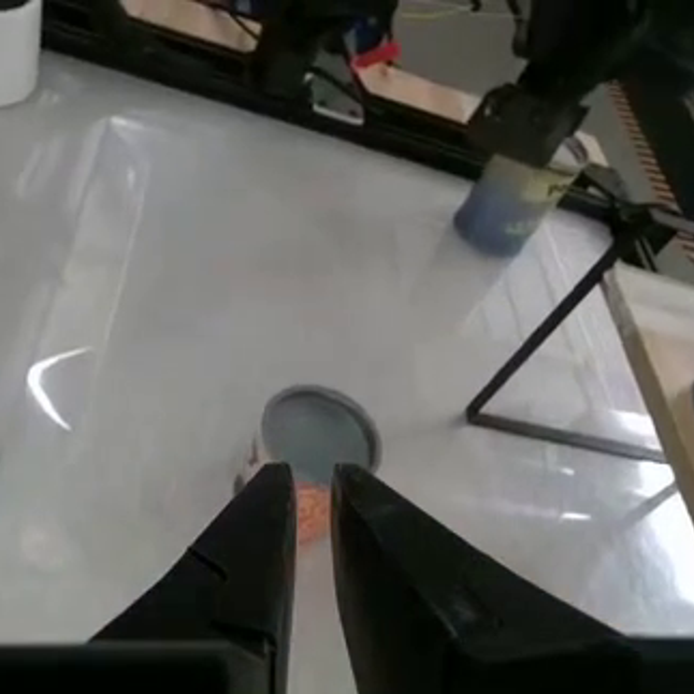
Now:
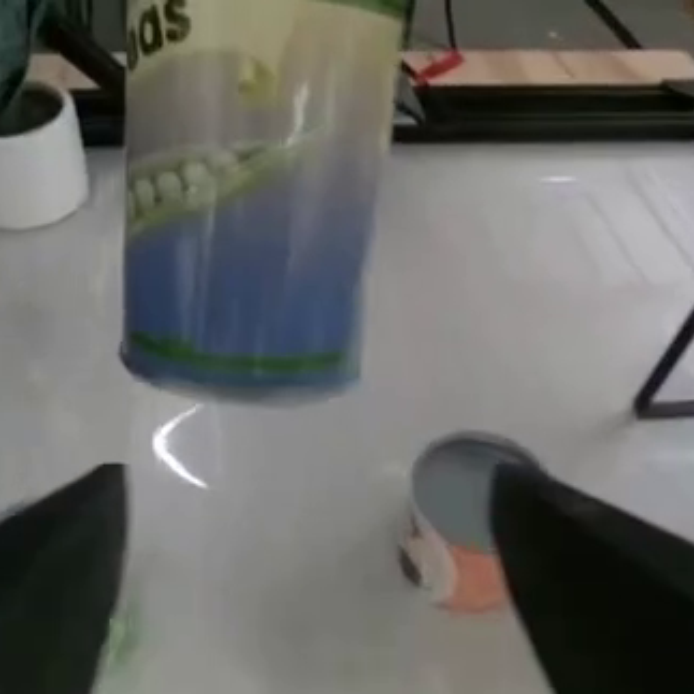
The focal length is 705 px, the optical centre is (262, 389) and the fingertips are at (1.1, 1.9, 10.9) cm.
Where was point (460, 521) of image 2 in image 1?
[298, 458]
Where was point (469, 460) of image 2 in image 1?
[316, 409]
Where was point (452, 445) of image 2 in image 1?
[305, 395]
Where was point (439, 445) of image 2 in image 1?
[294, 392]
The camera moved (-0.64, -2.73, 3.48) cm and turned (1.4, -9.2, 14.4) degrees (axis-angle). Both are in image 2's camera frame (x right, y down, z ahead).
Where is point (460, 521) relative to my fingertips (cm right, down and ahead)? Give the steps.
In image 1: (298, 458)
Lens distortion: small
With the camera's turn undone = (298, 458) rotated by (-1.4, 9.2, -14.4) degrees = (431, 451)
Disparity in y = 451 − 521 = -70 px
Pixels from centre = 451 − 389 = 62 px
Depth = (focal length × move down − pixels from centre × move ahead) ÷ disparity = (705 × (-2.73) − 62 × 3.48) ÷ (-70) = (-1924.65 − 215.76) ÷ (-70) = -2140.41 ÷ (-70) = 30.6 cm
Right of the camera = (x − centre x) × depth ÷ focal length = (460 − 262) × 30.6 ÷ 705 = 8.6 cm
Down from the camera = (y − centre y) × depth ÷ focal length = (521 − 389) × 30.6 ÷ 705 = 5.7 cm
From the fingertips = (right, down, depth) − fingertips = (8.6, 5.7, 30.6) − (1.1, 1.9, 10.9) = (7.5, 3.8, 19.7) cm
Would closing now pinch that exact spot? no
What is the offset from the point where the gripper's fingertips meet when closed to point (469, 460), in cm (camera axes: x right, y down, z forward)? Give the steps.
In image 1: (316, 409)
Lens distortion: small
With the camera's turn undone = (316, 409) rotated by (-1.4, 9.2, -14.4) degrees = (437, 398)
Disparity in y = 398 − 460 = -62 px
Pixels from centre = 398 − 389 = 9 px
Depth = (focal length × move down − pixels from centre × move ahead) ÷ disparity = (705 × (-2.73) − 9 × 3.48) ÷ (-62) = (-1924.65 − 31.32) ÷ (-62) = -1955.97 ÷ (-62) = 31.5 cm
Right of the camera = (x − centre x) × depth ÷ focal length = (469 − 262) × 31.5 ÷ 705 = 9.2 cm
Down from the camera = (y − centre y) × depth ÷ focal length = (460 − 389) × 31.5 ÷ 705 = 3.2 cm
From the fingertips = (right, down, depth) − fingertips = (9.2, 3.2, 31.5) − (1.1, 1.9, 10.9) = (8.1, 1.3, 20.6) cm
Would closing now pinch that exact spot? no
